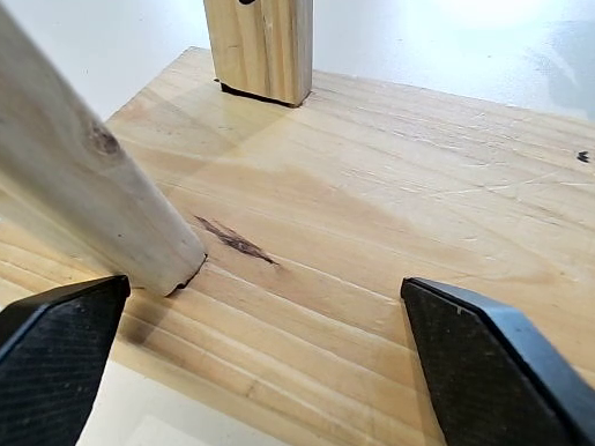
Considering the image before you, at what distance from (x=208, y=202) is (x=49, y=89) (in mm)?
71

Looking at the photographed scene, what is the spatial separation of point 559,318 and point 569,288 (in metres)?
0.011

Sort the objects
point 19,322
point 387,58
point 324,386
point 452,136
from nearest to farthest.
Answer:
point 19,322 → point 324,386 → point 452,136 → point 387,58

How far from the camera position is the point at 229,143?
5.84 inches

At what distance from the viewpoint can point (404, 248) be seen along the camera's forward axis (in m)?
0.113

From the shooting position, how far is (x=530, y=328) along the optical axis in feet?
0.214

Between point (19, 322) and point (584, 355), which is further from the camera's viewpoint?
point (584, 355)

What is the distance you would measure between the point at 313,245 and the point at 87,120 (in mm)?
71

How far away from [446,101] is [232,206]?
106 millimetres

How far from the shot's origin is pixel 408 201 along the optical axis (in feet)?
0.411

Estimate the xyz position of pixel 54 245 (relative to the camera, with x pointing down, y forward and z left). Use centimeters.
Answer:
(0.6, 8.6, 6.2)

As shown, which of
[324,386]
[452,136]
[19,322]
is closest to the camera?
[19,322]

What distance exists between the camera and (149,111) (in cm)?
15.6

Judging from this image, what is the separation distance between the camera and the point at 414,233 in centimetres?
11.6

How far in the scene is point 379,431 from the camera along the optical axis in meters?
0.080

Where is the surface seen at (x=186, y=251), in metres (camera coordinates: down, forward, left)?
(0.008, 0.098, 0.032)

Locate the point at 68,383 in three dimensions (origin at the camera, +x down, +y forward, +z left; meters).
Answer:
(0.033, 0.066, 0.047)

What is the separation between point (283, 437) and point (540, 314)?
7.7 centimetres

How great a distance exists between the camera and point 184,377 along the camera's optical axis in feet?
0.285

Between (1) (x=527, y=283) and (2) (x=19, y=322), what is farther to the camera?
(1) (x=527, y=283)

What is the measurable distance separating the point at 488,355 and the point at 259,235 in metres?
0.073

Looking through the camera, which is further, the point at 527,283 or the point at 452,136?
the point at 452,136

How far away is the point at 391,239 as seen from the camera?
0.376ft
